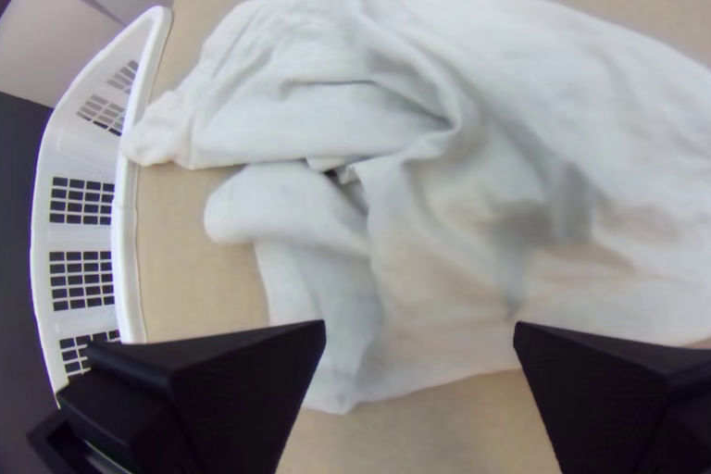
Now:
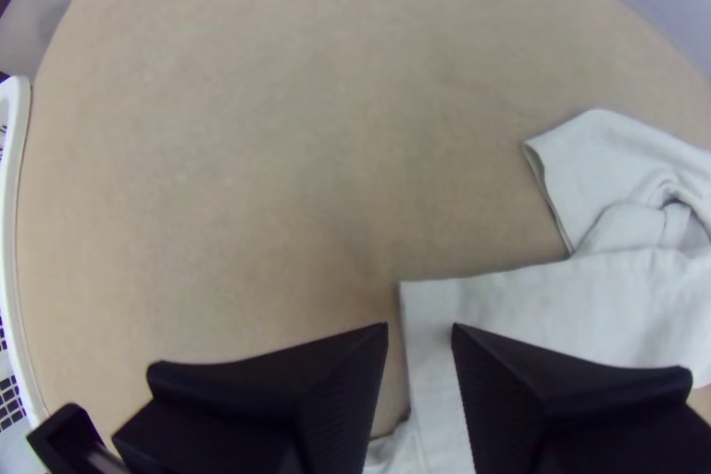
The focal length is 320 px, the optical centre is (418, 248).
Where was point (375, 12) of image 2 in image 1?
out of view
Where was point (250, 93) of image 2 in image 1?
out of view
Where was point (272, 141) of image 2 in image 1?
out of view
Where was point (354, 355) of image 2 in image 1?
on the gripper
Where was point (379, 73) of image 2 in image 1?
out of view
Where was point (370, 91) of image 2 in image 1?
out of view
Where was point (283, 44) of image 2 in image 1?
out of view
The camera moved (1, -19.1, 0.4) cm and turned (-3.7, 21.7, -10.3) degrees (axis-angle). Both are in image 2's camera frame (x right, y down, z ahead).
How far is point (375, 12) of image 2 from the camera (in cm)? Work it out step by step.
Match in image 1: out of view, so can't triangulate
Estimated depth ~ 12.0 cm
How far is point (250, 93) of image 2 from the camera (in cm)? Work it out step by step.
Match in image 1: out of view, so can't triangulate
Estimated depth ~ 11.1 cm
